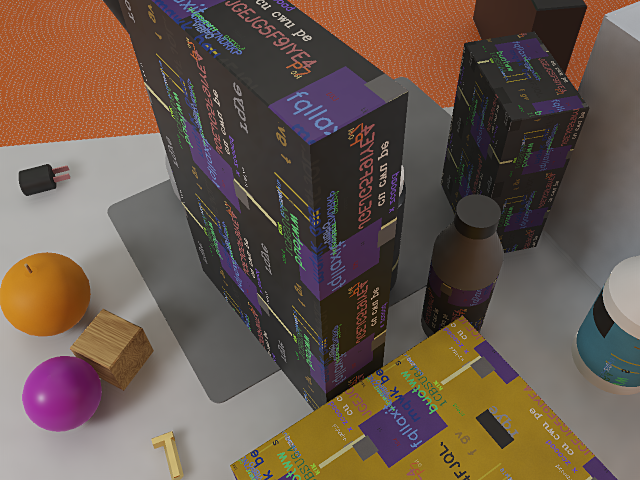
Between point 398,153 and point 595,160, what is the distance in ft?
0.908

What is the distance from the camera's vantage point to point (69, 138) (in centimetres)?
207.4

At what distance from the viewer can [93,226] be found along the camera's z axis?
0.635 metres

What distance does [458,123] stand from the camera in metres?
0.565

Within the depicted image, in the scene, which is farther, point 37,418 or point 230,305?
point 230,305

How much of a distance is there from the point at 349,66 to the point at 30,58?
2.397 meters

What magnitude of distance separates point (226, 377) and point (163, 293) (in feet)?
0.348

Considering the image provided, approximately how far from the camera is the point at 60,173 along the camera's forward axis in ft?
2.238

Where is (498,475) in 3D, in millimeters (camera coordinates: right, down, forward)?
(115, 152, 413)

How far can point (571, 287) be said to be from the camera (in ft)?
1.877

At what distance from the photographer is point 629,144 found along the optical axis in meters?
0.471

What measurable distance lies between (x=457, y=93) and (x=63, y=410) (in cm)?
40.7

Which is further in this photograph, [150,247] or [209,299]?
[150,247]

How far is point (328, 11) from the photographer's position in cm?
246.3

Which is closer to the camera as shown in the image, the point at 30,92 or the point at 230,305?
the point at 230,305

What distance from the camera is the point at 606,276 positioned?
0.554 meters

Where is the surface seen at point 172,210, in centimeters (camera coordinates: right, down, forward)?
(-14.8, -3.0, 64.1)
